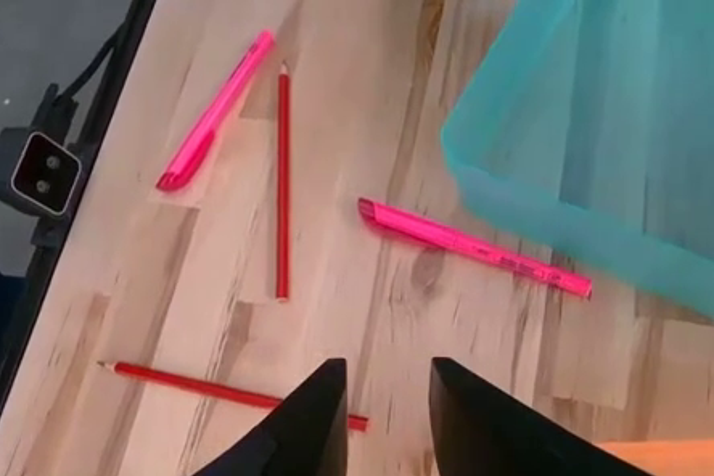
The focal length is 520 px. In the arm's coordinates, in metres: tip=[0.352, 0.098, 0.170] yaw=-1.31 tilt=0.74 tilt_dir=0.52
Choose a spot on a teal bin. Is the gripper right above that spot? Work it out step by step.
Teal bin: pixel (672, 145)
Going straight down, the gripper lands at: (441, 438)
Offset right in the picture: about 0.140 m
Offset up in the picture: about 0.158 m
Picture right, in the arm's axes = (cos(yaw), sin(yaw)) = (cos(-1.31), sin(-1.31)) = (0.258, -0.966)
Picture up, in the arm's axes = (-sin(yaw), cos(yaw)) = (0.966, 0.258)
Move = offset right * picture right + offset up * picture up = 0.140 * (0.258, -0.966) + 0.158 * (0.966, 0.258) = (0.189, -0.094) m
Goal = tip + move = (0.352, 0.098) + (0.189, -0.094) = (0.541, 0.004) m
Distance to move = sqrt(0.189^2 + (-0.094)^2) = 0.211 m
Lined up (within 0.02 m)? 0.211 >= 0.02, so no
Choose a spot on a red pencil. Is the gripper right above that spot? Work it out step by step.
Red pencil: pixel (230, 394)
Going straight down, the gripper lands at: (441, 438)
Offset right in the picture: about -0.118 m
Offset up in the picture: about 0.025 m
Picture right, in the arm's axes = (cos(yaw), sin(yaw)) = (cos(-1.31), sin(-1.31)) = (0.258, -0.966)
Picture up, in the arm's axes = (-sin(yaw), cos(yaw)) = (0.966, 0.258)
Move = offset right * picture right + offset up * picture up = -0.118 * (0.258, -0.966) + 0.025 * (0.966, 0.258) = (-0.006, 0.120) m
Goal = tip + move = (0.352, 0.098) + (-0.006, 0.120) = (0.346, 0.218) m
Distance to move = sqrt((-0.006)^2 + 0.120^2) = 0.120 m
Lined up (within 0.02 m)? 0.120 >= 0.02, so no
